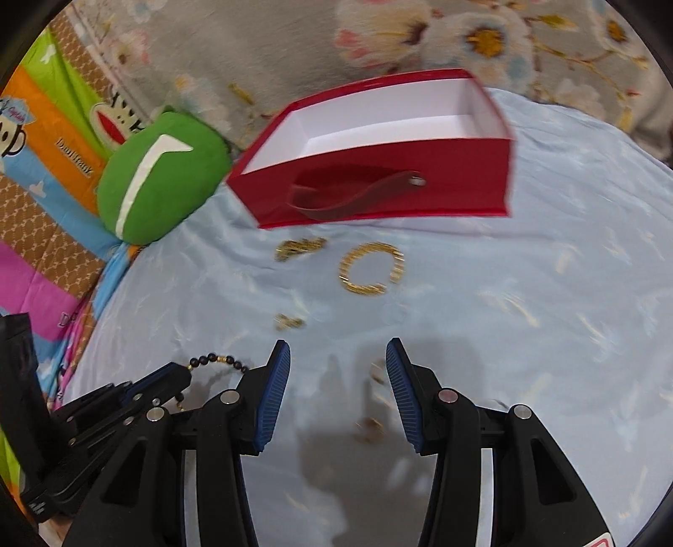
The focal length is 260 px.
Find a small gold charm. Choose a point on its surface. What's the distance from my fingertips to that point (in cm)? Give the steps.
Where the fingertips would meet: pixel (340, 354), depth ≈ 12.9 cm
Small gold charm: pixel (290, 248), depth ≈ 29.9 cm
Ahead = object depth − fingertip depth = 29.9 − 12.9 = 17.0 cm
Right of the fingertips ≈ -5.6 cm
Down from the fingertips ≈ -7.7 cm
Distance = √(ahead² + right² + down²) = √(17.0² + (-5.6)² + (-7.7)²) = 19.5 cm
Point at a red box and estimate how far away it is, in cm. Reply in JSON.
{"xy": [424, 143], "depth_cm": 19.2}
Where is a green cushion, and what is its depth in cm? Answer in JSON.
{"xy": [171, 165], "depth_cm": 44.7}
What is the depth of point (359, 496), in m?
0.13
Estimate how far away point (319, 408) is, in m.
0.18
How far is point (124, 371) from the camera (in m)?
0.27
